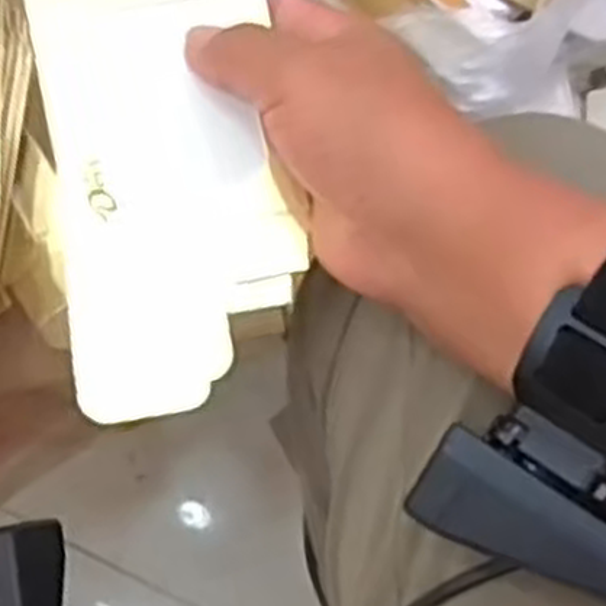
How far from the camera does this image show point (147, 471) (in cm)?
81.3

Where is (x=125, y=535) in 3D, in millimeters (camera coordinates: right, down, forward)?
(-126, 167, 807)

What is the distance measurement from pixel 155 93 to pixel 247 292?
0.08 m

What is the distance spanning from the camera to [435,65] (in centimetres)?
60.0

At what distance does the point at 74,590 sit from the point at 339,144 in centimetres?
56.2

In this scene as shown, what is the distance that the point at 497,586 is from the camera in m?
0.33

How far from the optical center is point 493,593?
329 millimetres

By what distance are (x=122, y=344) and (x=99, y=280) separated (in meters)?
0.02

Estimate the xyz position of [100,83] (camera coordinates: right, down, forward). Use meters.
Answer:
(-0.071, -0.078, 0.387)

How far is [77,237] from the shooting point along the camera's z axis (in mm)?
380

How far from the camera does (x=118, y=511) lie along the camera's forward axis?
808 mm

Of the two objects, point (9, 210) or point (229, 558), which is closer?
point (9, 210)

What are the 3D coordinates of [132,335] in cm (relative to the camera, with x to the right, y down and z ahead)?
(-5.7, 1.1, 37.5)

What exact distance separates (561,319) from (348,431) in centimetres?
12.0

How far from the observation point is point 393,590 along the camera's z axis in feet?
1.18

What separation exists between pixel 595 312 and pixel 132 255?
16.6 cm

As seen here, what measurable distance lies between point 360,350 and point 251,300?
42mm

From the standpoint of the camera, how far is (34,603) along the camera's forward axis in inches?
14.76

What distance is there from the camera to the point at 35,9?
0.40 meters
